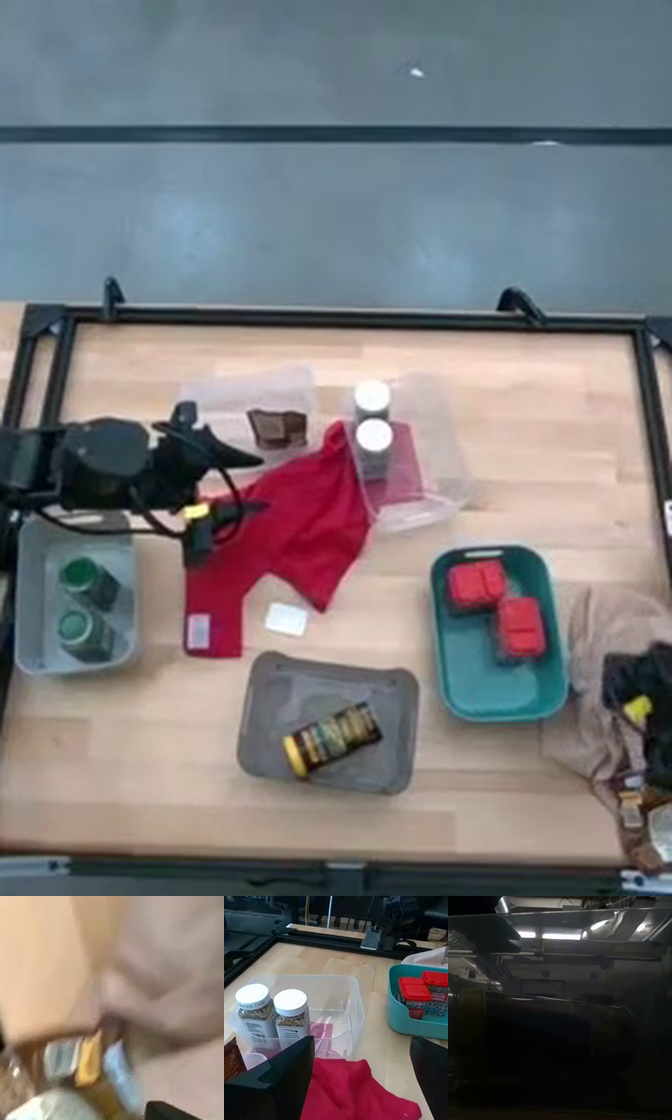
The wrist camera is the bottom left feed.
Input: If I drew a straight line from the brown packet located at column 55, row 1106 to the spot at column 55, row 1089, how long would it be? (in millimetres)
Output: 11 millimetres
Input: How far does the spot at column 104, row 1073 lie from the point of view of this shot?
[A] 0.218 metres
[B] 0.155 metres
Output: A
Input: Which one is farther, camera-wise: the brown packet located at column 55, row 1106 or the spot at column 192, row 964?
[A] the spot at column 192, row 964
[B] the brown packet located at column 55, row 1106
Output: B
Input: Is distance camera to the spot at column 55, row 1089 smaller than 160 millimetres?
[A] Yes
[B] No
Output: B
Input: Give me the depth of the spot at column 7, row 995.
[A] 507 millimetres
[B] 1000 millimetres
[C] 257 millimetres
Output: C
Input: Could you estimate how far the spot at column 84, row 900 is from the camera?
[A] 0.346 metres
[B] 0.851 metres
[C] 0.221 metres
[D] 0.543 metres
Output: C
